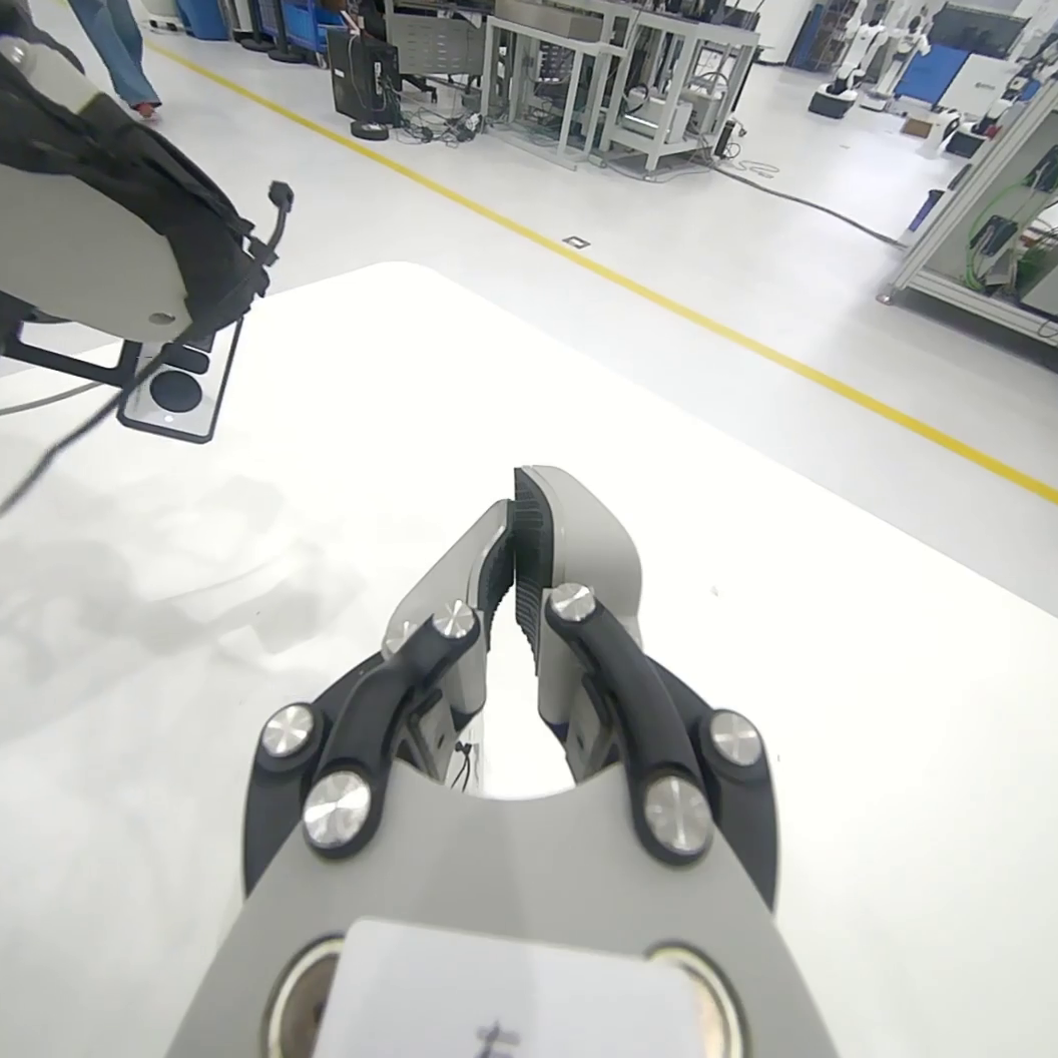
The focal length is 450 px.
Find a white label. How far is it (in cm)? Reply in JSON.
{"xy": [413, 990], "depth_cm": 4.3}
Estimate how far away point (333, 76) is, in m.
3.08
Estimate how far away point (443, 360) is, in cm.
46.3
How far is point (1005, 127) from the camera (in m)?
2.01
